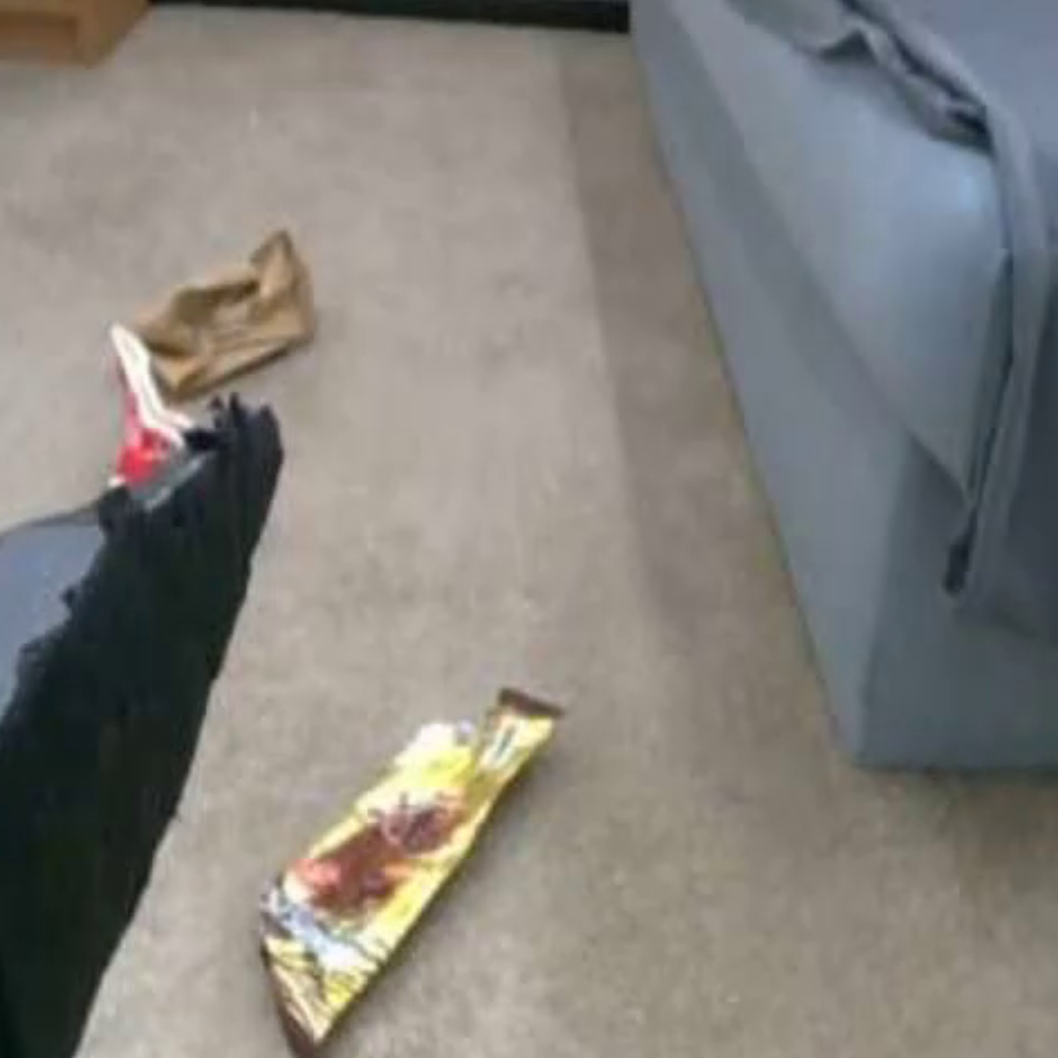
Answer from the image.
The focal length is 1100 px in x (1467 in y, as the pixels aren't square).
Give me the width of the gold-brown wrapper at (395,859), please. I need it in m. No need to be exact. Number only.
0.07
Determine the distance from the gold-brown wrapper at (395,859) to the tan paper scrap at (223,321). I need it in m. No need to be exact. Number only.
0.50
Depth reading at the tan paper scrap at (223,321), in m? No need to be exact. Number only.
0.96
